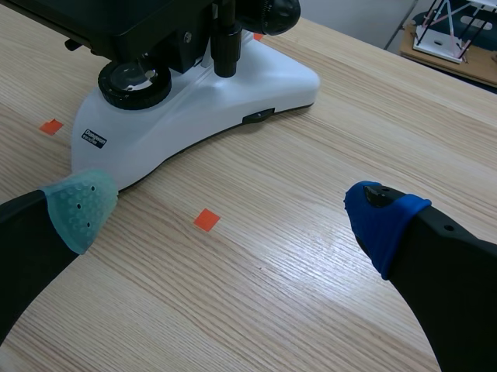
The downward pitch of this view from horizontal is 59°.
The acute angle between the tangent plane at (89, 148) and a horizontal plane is 25°.
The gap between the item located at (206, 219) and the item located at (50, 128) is 19.6 cm.
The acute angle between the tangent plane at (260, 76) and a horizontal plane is 14°.
